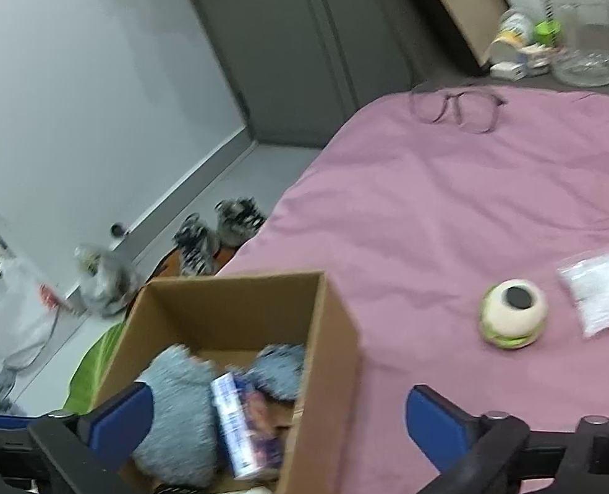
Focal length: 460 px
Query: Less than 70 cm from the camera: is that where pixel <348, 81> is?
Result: No.
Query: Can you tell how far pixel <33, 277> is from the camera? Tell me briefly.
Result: Pixel <33, 277> lies at roughly 127 cm from the camera.
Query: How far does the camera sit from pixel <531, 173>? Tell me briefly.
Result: Seen from the camera, pixel <531, 173> lies at a depth of 45 cm.
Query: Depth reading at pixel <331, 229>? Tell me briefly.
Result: From the lens, pixel <331, 229> is about 49 cm away.
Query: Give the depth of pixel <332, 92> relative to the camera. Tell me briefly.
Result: The distance from the camera to pixel <332, 92> is 143 cm.
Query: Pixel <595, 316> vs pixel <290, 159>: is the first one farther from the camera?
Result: No.
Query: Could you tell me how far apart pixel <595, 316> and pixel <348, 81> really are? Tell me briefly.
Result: Taking depth into account, pixel <595, 316> and pixel <348, 81> are 120 cm apart.
